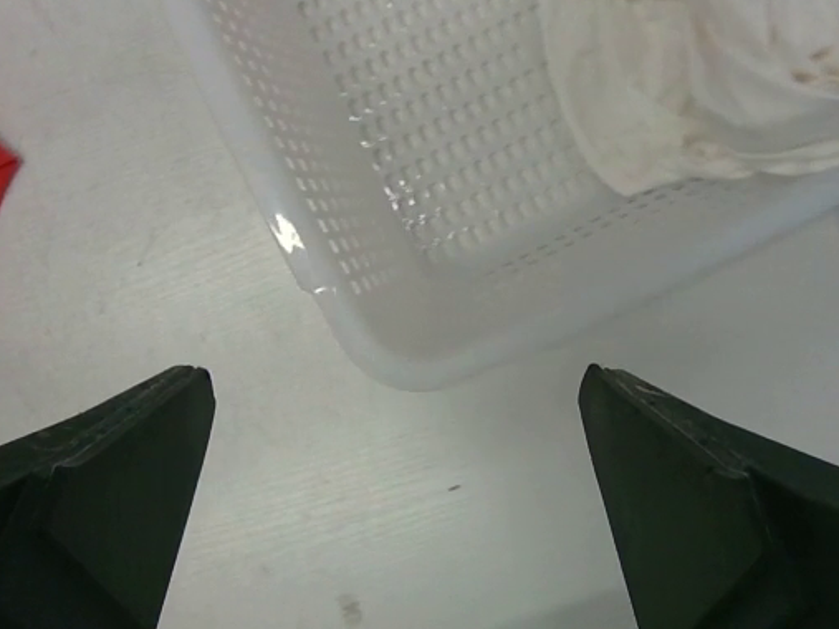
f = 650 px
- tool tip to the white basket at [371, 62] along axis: 256 millimetres
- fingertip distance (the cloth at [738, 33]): 200 millimetres
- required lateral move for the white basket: left
